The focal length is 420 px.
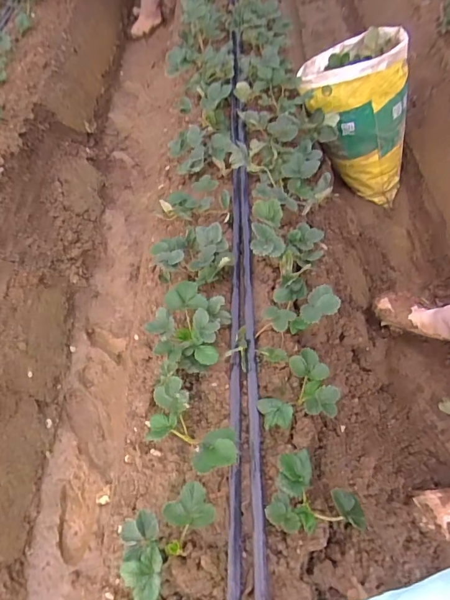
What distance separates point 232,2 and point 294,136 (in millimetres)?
1013

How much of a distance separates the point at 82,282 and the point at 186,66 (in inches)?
32.26

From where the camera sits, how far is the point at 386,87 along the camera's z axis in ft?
4.307

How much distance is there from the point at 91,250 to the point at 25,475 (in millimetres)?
740

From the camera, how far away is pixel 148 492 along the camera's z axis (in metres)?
0.764

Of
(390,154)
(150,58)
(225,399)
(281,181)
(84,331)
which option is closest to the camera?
(225,399)

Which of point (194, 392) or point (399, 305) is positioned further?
point (399, 305)

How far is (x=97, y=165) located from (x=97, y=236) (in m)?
0.404

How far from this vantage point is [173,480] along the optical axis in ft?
2.507

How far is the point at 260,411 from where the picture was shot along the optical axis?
79.3cm

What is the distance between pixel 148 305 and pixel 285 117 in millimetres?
652

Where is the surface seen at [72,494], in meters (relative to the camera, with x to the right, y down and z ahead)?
(-0.398, 0.506, 1.093)

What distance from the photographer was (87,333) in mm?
1341

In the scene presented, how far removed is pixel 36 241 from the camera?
1.378m

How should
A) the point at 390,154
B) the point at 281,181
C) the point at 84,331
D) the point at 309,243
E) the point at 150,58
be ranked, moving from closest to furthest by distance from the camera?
the point at 309,243 < the point at 281,181 < the point at 84,331 < the point at 390,154 < the point at 150,58

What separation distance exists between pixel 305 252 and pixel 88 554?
88.8cm

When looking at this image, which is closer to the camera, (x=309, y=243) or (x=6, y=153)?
(x=309, y=243)

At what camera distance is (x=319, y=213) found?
126.5 centimetres

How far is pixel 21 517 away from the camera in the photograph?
101.5cm

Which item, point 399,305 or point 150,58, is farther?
point 150,58

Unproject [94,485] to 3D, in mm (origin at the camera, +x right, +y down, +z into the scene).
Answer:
(-345, 491, 1111)

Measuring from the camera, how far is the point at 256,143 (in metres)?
1.131

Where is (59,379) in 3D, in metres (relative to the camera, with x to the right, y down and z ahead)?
(-0.484, 0.233, 1.227)
